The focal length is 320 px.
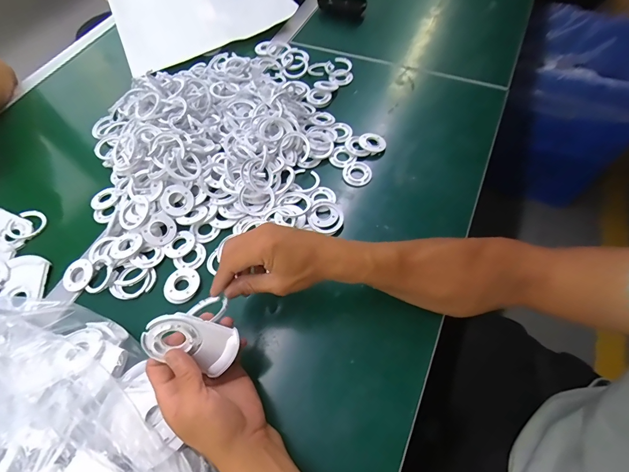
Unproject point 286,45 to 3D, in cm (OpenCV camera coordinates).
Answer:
(-5.9, -39.9, 67.0)

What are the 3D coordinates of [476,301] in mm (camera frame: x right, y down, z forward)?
(181, 73, 356)

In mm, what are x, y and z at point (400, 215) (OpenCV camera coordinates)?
(127, -30, 472)

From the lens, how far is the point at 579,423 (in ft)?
1.107

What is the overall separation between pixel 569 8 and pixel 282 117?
111.9 cm

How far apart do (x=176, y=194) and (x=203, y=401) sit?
0.291 meters

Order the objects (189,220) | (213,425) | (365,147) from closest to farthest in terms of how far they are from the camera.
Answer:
(213,425) → (189,220) → (365,147)

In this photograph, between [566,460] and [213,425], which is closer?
[213,425]

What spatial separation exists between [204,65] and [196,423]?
63.0cm

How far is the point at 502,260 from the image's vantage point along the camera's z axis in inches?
13.16

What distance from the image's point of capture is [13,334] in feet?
1.064

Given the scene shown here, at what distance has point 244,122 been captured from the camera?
52.9 cm

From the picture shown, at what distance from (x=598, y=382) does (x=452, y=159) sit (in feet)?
1.214

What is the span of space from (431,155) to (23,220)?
646mm

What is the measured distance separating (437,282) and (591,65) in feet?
4.398

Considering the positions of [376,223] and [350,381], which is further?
[376,223]

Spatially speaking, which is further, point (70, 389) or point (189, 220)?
point (189, 220)

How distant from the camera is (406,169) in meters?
0.491

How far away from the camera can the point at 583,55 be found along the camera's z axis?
1.191 meters

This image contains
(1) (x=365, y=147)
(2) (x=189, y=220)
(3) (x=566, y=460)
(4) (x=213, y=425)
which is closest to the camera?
(4) (x=213, y=425)

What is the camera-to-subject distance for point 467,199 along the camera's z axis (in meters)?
0.456

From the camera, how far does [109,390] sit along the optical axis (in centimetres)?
31.3

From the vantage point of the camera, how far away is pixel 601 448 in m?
0.260
